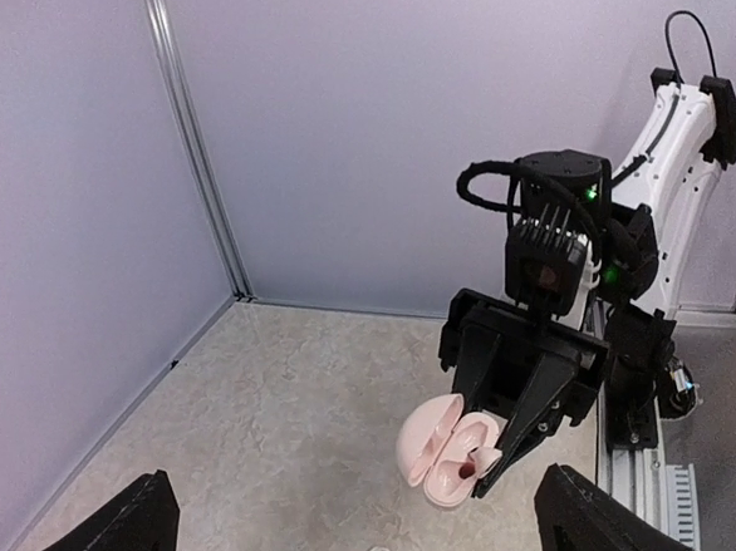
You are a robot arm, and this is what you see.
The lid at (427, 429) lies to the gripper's right.
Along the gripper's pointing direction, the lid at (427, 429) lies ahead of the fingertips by 7.2 centimetres.
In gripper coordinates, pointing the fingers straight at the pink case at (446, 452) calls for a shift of 4.2 centimetres right and 6.3 centimetres down.
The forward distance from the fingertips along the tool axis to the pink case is 7.0 centimetres.
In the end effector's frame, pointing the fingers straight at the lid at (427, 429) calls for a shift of 3.3 centimetres right and 5.0 centimetres down.
